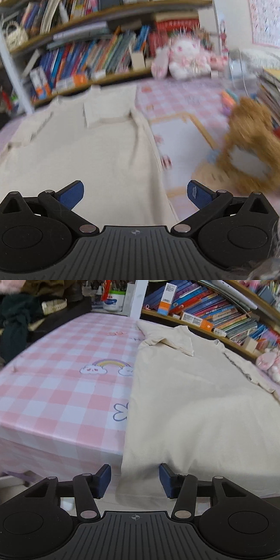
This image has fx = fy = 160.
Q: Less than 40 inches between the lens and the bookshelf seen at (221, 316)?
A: Yes.
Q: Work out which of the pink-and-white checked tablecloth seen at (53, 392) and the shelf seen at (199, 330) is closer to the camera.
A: Closer: the pink-and-white checked tablecloth
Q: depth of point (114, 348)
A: It's roughly 11.9 inches from the lens.
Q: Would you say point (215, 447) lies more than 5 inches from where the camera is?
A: Yes.
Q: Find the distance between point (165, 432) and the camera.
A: Approximately 7.1 inches.
